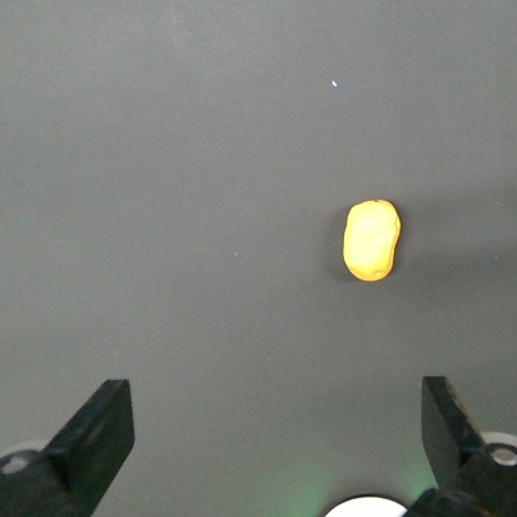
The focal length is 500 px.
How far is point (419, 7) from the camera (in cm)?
51.4
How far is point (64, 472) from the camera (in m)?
0.11
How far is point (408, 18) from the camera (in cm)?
51.7
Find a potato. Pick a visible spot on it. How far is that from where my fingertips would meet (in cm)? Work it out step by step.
Where the fingertips would meet: pixel (278, 410), depth ≈ 16.4 cm
Potato: pixel (370, 241), depth ≈ 53.6 cm
Forward = object depth - fingertip depth = 53.6 - 16.4 = 37.2 cm
Right of the fingertips ≈ 7.6 cm
Down from the fingertips ≈ -4.3 cm
Distance = √(forward² + right² + down²) = √(37.2² + 7.6² + (-4.3)²) = 38.2 cm
